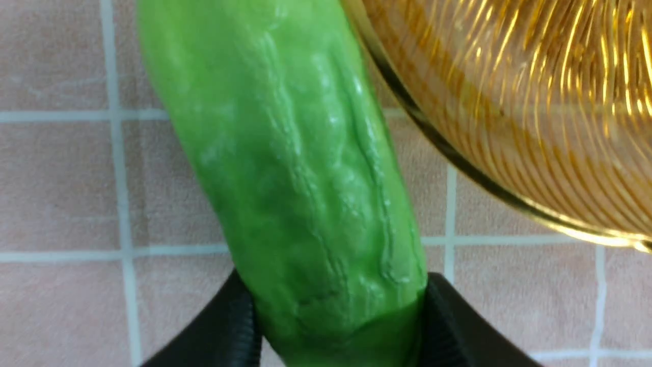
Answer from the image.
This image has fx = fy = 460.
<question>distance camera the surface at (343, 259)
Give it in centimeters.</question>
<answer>Estimated at 8.9 cm.</answer>
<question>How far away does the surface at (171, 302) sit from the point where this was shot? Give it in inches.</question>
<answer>The surface at (171, 302) sits about 5.4 in away.</answer>
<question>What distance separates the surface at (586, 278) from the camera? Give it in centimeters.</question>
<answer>Its depth is about 14.7 cm.</answer>
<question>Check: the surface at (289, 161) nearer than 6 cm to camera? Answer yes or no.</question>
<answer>No.</answer>
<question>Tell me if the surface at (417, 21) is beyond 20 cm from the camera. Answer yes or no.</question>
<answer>No.</answer>
